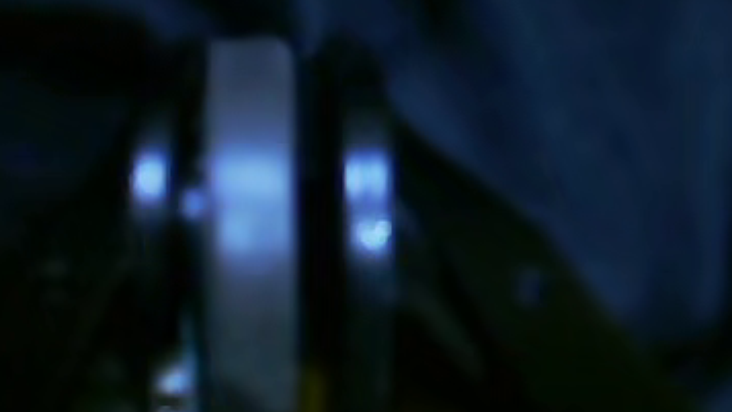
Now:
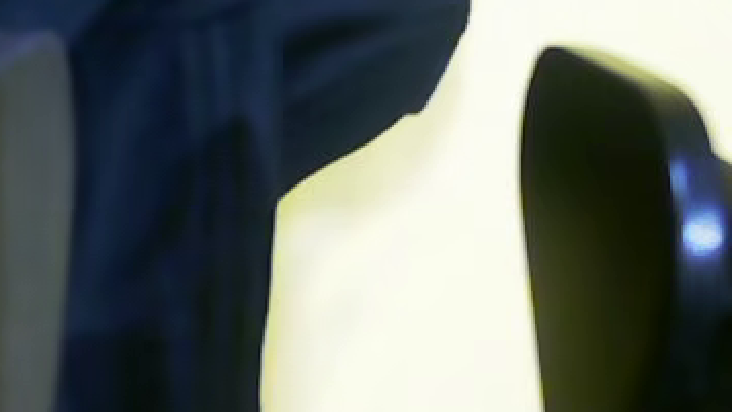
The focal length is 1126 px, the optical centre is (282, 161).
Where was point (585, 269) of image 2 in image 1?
on the gripper
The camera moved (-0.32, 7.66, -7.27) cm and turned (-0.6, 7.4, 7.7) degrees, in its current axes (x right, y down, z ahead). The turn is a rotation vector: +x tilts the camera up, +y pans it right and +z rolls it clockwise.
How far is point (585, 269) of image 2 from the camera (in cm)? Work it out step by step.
Same point in image 1: it moves with the camera, so can't triangulate
Depth by eye ≈ 9.7 cm
